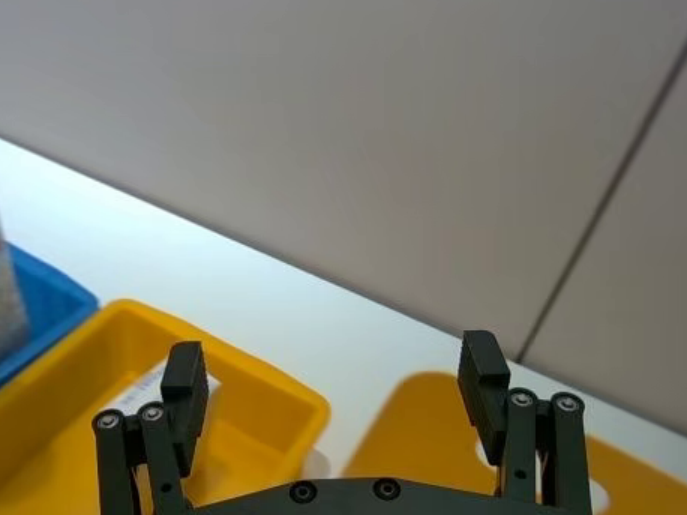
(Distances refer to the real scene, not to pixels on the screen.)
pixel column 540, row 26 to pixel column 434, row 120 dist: 10.0 cm
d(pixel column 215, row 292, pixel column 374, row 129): 20.9 cm
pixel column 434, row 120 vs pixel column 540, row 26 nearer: pixel column 540, row 26
